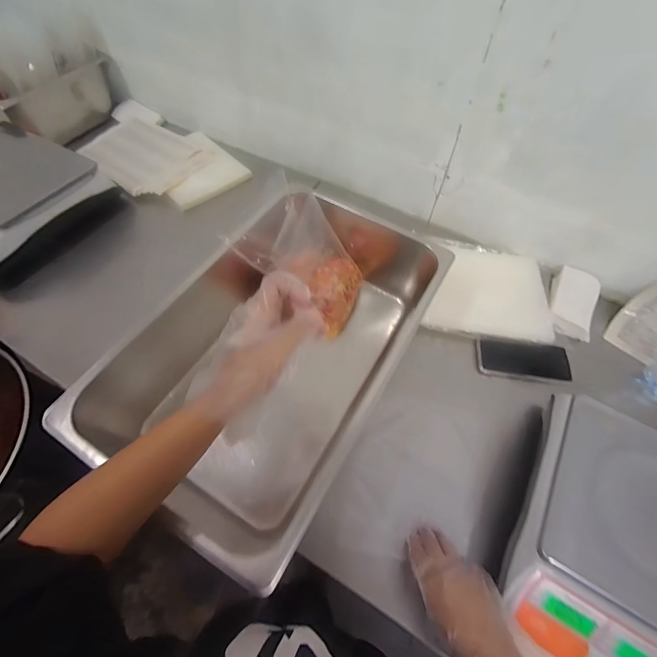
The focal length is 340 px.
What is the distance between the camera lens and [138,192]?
82.1 cm

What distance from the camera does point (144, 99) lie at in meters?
1.028

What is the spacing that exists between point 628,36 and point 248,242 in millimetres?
594

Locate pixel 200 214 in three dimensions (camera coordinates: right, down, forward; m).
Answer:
(-0.307, -0.272, 0.815)

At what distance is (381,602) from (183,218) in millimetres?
821

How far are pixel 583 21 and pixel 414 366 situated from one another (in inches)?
21.30

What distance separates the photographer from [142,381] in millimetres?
514

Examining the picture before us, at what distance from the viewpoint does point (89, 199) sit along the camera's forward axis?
2.528 ft

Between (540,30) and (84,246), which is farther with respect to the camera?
(84,246)

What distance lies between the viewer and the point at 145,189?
83.2 cm

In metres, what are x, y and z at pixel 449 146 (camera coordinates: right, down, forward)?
(0.233, -0.351, 0.657)

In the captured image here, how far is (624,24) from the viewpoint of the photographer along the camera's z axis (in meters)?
0.451

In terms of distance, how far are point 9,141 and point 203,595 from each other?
4.660 ft

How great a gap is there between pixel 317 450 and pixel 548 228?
2.064 ft

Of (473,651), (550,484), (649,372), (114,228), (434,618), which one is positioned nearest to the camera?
(473,651)

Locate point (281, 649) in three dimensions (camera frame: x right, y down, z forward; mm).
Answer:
(-41, 280, 297)

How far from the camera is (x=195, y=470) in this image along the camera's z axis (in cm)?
52.9

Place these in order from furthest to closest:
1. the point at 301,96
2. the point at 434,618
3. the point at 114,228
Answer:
the point at 114,228 → the point at 301,96 → the point at 434,618

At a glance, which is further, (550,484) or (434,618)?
(550,484)

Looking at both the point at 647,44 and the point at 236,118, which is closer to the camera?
the point at 647,44

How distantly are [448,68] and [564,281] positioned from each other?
460mm

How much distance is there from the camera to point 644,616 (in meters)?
0.377

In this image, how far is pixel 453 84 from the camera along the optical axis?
1.907 ft
